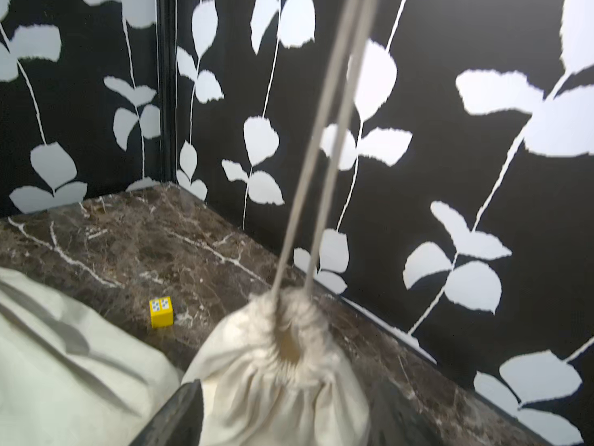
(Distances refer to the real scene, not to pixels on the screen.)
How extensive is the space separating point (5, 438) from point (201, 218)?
1.607 ft

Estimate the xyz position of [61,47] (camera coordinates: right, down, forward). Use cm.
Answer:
(-45.3, -31.3, 51.4)

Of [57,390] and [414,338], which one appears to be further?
[414,338]

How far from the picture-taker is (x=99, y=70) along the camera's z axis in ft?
1.892

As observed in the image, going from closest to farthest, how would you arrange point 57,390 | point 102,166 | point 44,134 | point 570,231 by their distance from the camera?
1. point 57,390
2. point 570,231
3. point 44,134
4. point 102,166

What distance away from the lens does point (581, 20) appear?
0.310 meters

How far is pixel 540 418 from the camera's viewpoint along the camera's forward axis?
42.7cm

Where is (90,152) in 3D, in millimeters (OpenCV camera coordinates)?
(-483, -153, 617)

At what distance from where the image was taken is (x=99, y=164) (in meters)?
0.643

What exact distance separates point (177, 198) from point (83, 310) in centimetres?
44.7

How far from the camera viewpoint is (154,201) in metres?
0.659

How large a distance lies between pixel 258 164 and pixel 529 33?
456 mm

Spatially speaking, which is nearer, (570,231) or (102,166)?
(570,231)

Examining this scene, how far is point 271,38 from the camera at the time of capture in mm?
513

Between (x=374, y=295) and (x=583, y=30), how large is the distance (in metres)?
0.422

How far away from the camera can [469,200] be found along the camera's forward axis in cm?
40.8

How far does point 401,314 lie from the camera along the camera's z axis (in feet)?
1.694

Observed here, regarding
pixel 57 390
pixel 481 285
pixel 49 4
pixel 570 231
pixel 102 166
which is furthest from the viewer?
pixel 102 166

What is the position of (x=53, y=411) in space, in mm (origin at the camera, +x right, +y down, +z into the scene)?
(-191, 137, 196)

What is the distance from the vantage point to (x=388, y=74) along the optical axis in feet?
1.390

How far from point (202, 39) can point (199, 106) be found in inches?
5.15

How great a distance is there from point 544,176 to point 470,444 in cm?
34.4

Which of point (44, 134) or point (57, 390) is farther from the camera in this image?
point (44, 134)
